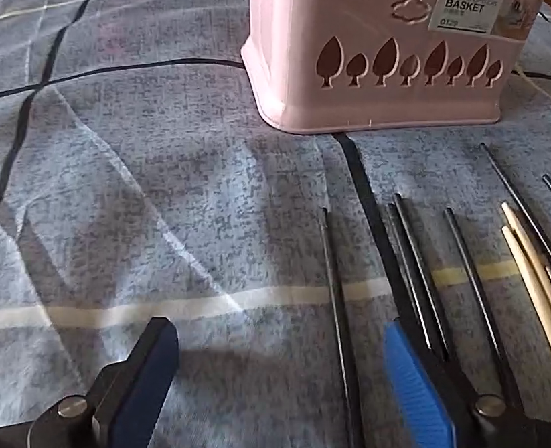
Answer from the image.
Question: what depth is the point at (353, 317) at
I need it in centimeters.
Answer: 13.4 cm

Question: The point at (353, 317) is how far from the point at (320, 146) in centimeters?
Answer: 8.4 cm

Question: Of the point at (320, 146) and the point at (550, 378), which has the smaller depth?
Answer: The point at (550, 378)

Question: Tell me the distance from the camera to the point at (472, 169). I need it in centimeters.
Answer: 18.3 cm

